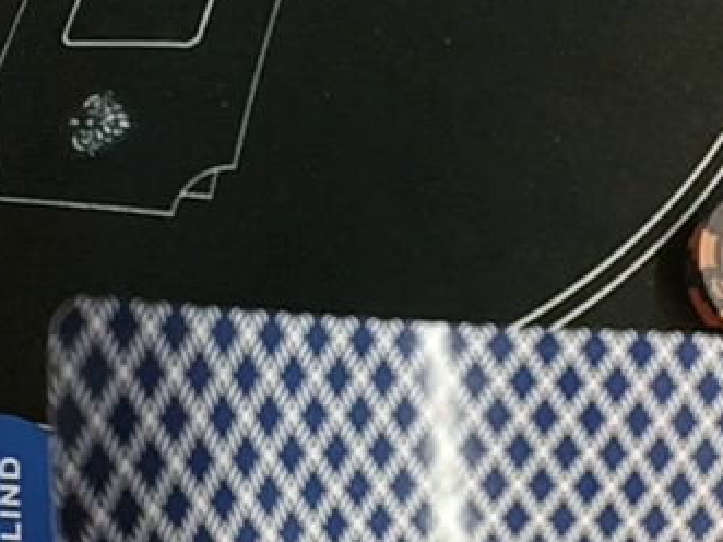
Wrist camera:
Input: Say the depth of pixel (636, 114). (Unit: inches) Number only.
Output: 7.0
Input: Say the depth of pixel (586, 36). (Unit: inches) Number only.
Output: 7.3
Input: Say the depth of pixel (14, 372). (Unit: inches) Number only.
Output: 7.0
Input: Say the depth of pixel (387, 114). (Unit: inches) Number only.
Output: 7.3
Input: Say the depth of pixel (247, 232). (Unit: inches) Number only.
Output: 7.1
